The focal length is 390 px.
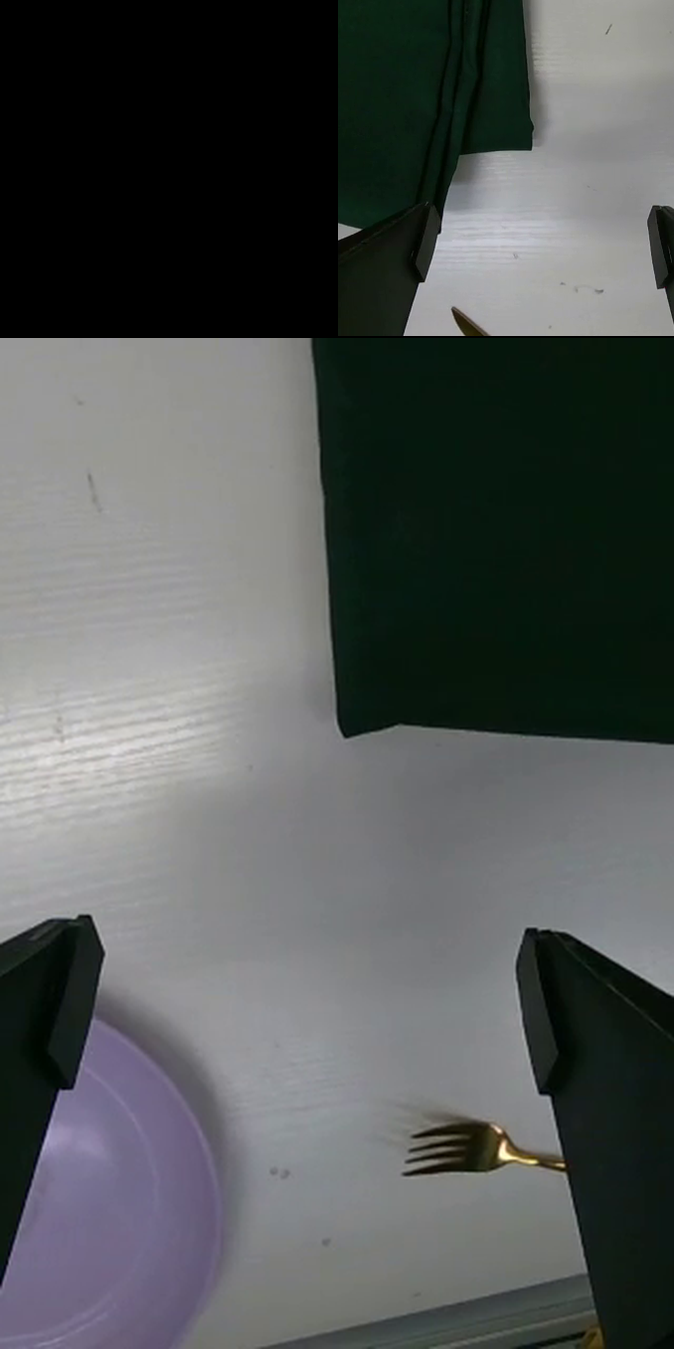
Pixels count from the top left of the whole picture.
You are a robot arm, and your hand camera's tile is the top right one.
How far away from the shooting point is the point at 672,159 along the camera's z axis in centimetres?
23.4

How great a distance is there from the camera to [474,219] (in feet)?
0.89

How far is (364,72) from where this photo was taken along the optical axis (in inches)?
9.39

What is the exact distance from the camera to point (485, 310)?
29.0 cm

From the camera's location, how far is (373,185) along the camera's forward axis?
23.5cm

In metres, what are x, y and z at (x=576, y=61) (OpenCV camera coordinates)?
(0.042, -0.064, 0.229)

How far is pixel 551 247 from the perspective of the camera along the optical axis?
0.873 feet

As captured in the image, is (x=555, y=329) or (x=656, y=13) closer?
(x=656, y=13)

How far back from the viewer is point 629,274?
26.1 centimetres

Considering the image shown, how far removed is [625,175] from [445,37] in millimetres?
136

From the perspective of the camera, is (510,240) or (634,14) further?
(510,240)

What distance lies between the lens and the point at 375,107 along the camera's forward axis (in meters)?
0.24

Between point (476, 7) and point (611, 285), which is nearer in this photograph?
point (476, 7)

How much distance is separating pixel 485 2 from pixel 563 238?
0.15 meters

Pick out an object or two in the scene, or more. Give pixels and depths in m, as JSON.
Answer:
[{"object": "mat", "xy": [360, 58], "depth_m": 0.238}]

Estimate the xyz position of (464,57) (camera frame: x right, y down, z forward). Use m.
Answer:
(-0.023, -0.063, 0.227)

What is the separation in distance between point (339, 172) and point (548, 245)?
13.7 cm

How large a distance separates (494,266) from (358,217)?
0.315 ft
